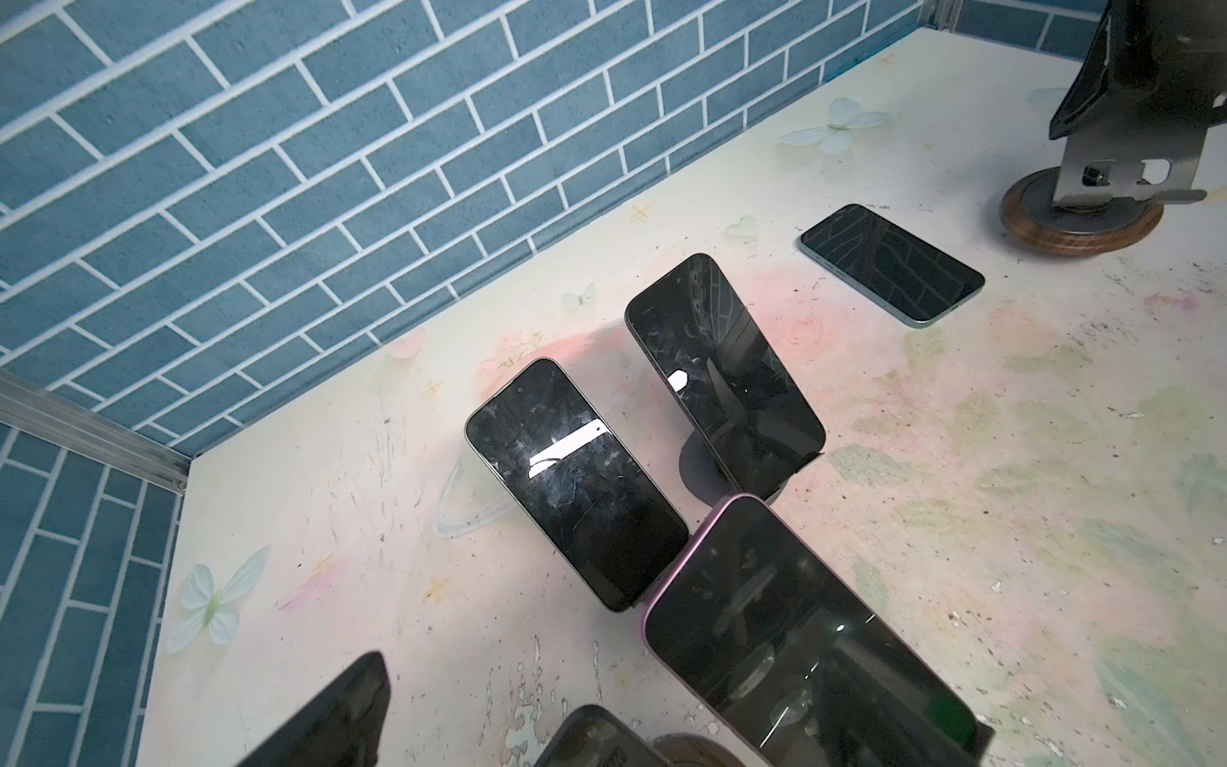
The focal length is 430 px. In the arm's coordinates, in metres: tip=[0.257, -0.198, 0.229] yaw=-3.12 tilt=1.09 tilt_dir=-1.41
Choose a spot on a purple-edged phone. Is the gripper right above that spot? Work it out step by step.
Purple-edged phone: at (760, 629)
Spot straight below the gripper: (682, 715)
Offset right in the picture ≈ 0.044 m
Offset up in the picture ≈ 0.021 m
Picture right, in the arm's axes = (cos(yaw), sin(yaw)) = (cos(-3.12), sin(-3.12)) = (-1.000, -0.022)
Picture up, in the arm's axes = (-sin(yaw), cos(yaw)) = (0.022, -1.000)
Move = offset right × picture right + offset up × picture up = 0.044 × (-1.000, -0.022) + 0.021 × (0.022, -1.000) = (-0.044, -0.022) m
Goal = tip + move = (0.257, -0.198) + (-0.044, -0.022) = (0.213, -0.220) m
Distance to move = √((-0.044)² + (-0.022)²) = 0.049 m
Lined up (within 0.02 m)? 0.049 ≥ 0.02, so no
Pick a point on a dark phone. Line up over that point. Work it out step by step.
Dark phone: at (590, 496)
Spot straight below the gripper: (682, 715)
Offset right in the picture ≈ -0.036 m
Offset up in the picture ≈ 0.104 m
Picture right, in the arm's axes = (cos(yaw), sin(yaw)) = (cos(-3.12), sin(-3.12)) = (-1.000, -0.022)
Picture up, in the arm's axes = (-sin(yaw), cos(yaw)) = (0.022, -1.000)
Move = offset right × picture right + offset up × picture up = -0.036 × (-1.000, -0.022) + 0.104 × (0.022, -1.000) = (0.038, -0.103) m
Goal = tip + move = (0.257, -0.198) + (0.038, -0.103) = (0.295, -0.301) m
Distance to move = √(0.038² + (-0.103)²) = 0.110 m
Lined up to begin with (within 0.02 m)? 0.110 ≥ 0.02, so no
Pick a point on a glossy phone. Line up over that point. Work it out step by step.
Glossy phone: at (905, 275)
Spot straight below the gripper: (682, 715)
Offset right in the picture ≈ 0.236 m
Offset up in the picture ≈ 0.301 m
Picture right, in the arm's axes = (cos(yaw), sin(yaw)) = (cos(-3.12), sin(-3.12)) = (-1.000, -0.022)
Picture up, in the arm's axes = (-sin(yaw), cos(yaw)) = (0.022, -1.000)
Move = offset right × picture right + offset up × picture up = 0.236 × (-1.000, -0.022) + 0.301 × (0.022, -1.000) = (-0.229, -0.306) m
Goal = tip + move = (0.257, -0.198) + (-0.229, -0.306) = (0.028, -0.504) m
Distance to move = √((-0.229)² + (-0.306)²) = 0.382 m
Lined up to begin with (within 0.02 m)? 0.382 ≥ 0.02, so no
